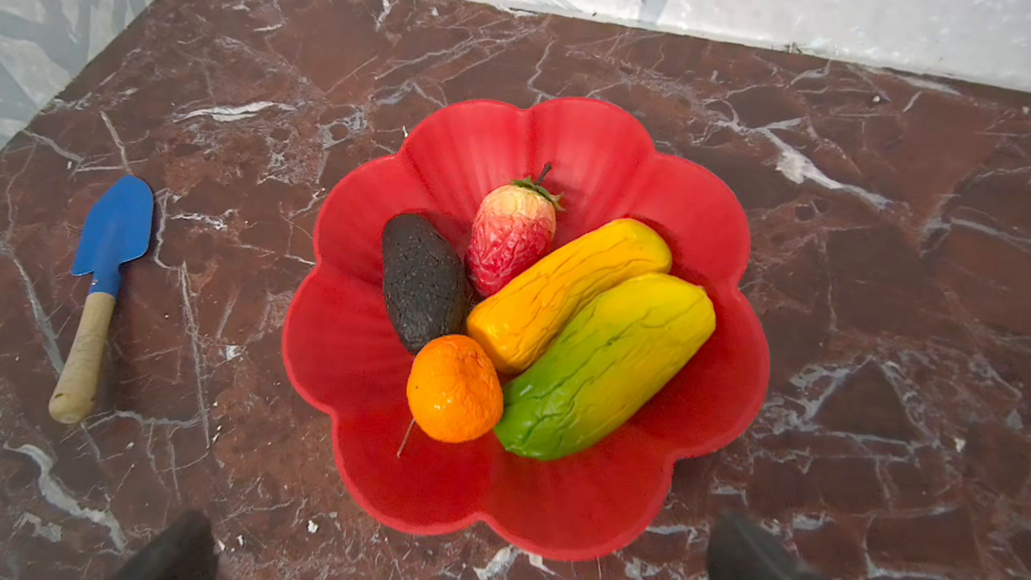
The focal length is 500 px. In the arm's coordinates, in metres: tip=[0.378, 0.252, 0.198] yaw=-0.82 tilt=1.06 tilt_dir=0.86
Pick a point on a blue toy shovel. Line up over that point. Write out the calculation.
Blue toy shovel: at (114, 240)
Going straight down, the gripper lands at: (525, 575)
Gap right in the picture ≈ -0.309 m
Gap up in the picture ≈ 0.220 m
Picture right, in the arm's axes = (cos(yaw), sin(yaw)) = (cos(-0.82), sin(-0.82)) = (0.682, -0.731)
Picture up, in the arm's axes = (-sin(yaw), cos(yaw)) = (0.731, 0.682)
Move = gap right × picture right + gap up × picture up = -0.309 × (0.682, -0.731) + 0.220 × (0.731, 0.682) = (-0.050, 0.376) m
Goal = tip + move = (0.378, 0.252) + (-0.050, 0.376) = (0.328, 0.628) m
Length of the move = √((-0.050)² + 0.376²) = 0.379 m
Already lined up (within 0.02 m)? 0.379 ≥ 0.02, so no
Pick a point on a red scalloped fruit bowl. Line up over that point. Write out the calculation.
Red scalloped fruit bowl: at (571, 510)
Going straight down, the gripper lands at: (525, 575)
Gap right in the picture ≈ 0.025 m
Gap up in the picture ≈ 0.021 m
Picture right, in the arm's axes = (cos(yaw), sin(yaw)) = (cos(-0.82), sin(-0.82)) = (0.682, -0.731)
Picture up, in the arm's axes = (-sin(yaw), cos(yaw)) = (0.731, 0.682)
Move = gap right × picture right + gap up × picture up = 0.025 × (0.682, -0.731) + 0.021 × (0.731, 0.682) = (0.032, -0.004) m
Goal = tip + move = (0.378, 0.252) + (0.032, -0.004) = (0.410, 0.248) m
Length of the move = √(0.032² + (-0.004)²) = 0.032 m
Already lined up (within 0.02 m)? 0.032 ≥ 0.02, so no
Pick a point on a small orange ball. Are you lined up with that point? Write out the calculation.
Small orange ball: at (452, 389)
Going straight down, the gripper lands at: (525, 575)
Gap right in the picture ≈ -0.024 m
Gap up in the picture ≈ 0.069 m
Picture right, in the arm's axes = (cos(yaw), sin(yaw)) = (cos(-0.82), sin(-0.82)) = (0.682, -0.731)
Picture up, in the arm's axes = (-sin(yaw), cos(yaw)) = (0.731, 0.682)
Move = gap right × picture right + gap up × picture up = -0.024 × (0.682, -0.731) + 0.069 × (0.731, 0.682) = (0.034, 0.065) m
Goal = tip + move = (0.378, 0.252) + (0.034, 0.065) = (0.412, 0.317) m
Length of the move = √(0.034² + 0.065²) = 0.073 m
Lined up (within 0.02 m)? 0.073 ≥ 0.02, so no
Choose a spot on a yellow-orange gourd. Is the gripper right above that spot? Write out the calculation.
Yellow-orange gourd: at (521, 317)
Going straight down, the gripper lands at: (525, 575)
Gap right in the picture ≈ 0.010 m
Gap up in the picture ≈ 0.109 m
Picture right, in the arm's axes = (cos(yaw), sin(yaw)) = (cos(-0.82), sin(-0.82)) = (0.682, -0.731)
Picture up, in the arm's axes = (-sin(yaw), cos(yaw)) = (0.731, 0.682)
Move = gap right × picture right + gap up × picture up = 0.010 × (0.682, -0.731) + 0.109 × (0.731, 0.682) = (0.086, 0.067) m
Goal = tip + move = (0.378, 0.252) + (0.086, 0.067) = (0.464, 0.319) m
Length of the move = √(0.086² + 0.067²) = 0.109 m
Lined up (within 0.02 m)? 0.109 ≥ 0.02, so no
